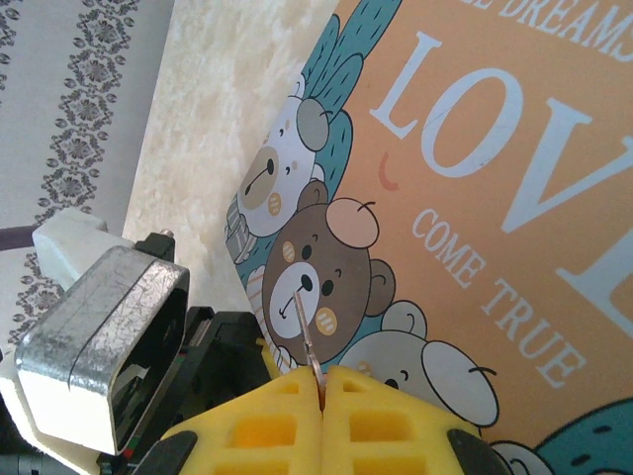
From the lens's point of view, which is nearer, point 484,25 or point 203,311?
point 484,25

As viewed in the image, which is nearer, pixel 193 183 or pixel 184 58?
pixel 193 183

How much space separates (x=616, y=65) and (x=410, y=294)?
0.185 ft

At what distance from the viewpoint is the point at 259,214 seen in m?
0.152

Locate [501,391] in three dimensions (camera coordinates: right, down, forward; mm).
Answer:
(34, 27, 70)

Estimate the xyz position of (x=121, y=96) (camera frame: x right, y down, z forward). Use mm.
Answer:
(-309, -229, 610)

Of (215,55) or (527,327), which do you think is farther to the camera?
(215,55)

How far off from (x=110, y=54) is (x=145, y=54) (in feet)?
0.174

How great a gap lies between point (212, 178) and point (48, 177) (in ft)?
1.207

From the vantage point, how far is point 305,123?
0.136 meters

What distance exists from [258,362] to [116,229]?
0.574 metres

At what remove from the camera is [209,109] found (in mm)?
397

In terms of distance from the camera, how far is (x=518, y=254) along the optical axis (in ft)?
0.237

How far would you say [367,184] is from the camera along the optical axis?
0.106m

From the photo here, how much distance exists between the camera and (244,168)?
318mm

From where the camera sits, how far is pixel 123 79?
60.6 centimetres

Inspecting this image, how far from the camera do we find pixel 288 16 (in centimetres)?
30.5

